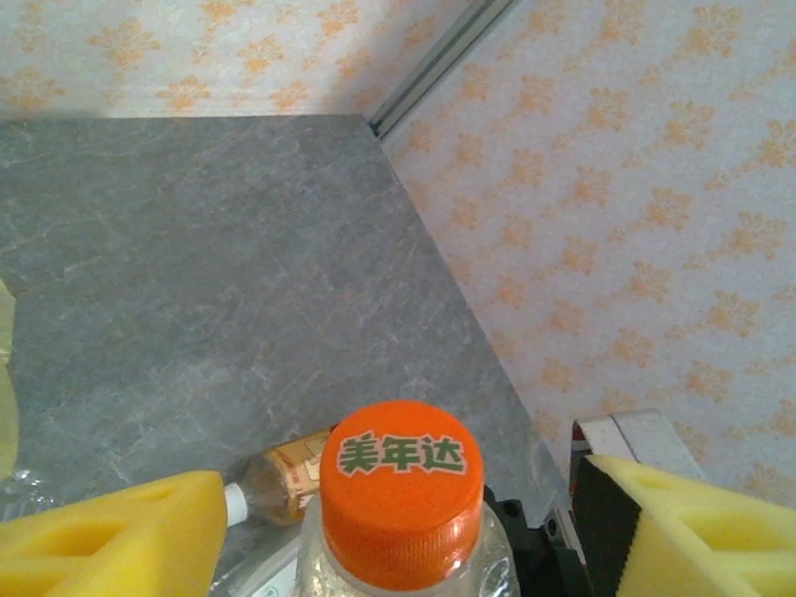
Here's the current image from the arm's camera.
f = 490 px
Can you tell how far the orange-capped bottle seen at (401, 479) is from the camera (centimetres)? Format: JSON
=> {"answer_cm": 8.5}
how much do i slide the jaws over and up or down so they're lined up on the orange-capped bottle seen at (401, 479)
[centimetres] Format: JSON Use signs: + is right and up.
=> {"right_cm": 0.0, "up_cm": 0.7}
